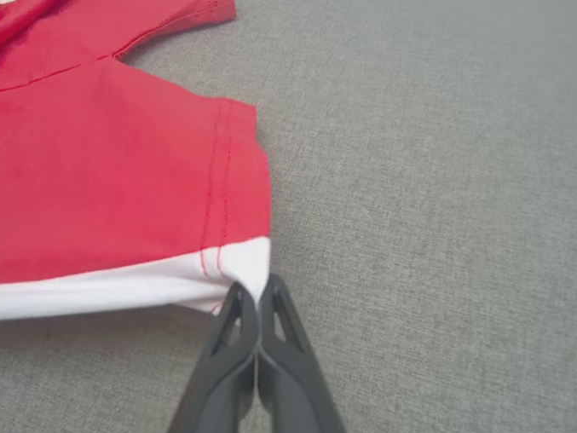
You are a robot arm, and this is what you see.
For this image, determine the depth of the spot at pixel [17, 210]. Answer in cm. roughly 18.3cm
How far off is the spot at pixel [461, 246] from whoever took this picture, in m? roughly 0.173m
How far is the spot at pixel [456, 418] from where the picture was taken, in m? roughly 0.136m
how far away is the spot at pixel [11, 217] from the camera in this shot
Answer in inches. roughly 7.1in
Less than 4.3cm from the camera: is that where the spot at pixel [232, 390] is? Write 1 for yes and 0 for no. 0
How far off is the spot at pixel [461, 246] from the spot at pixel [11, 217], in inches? roughly 7.7in
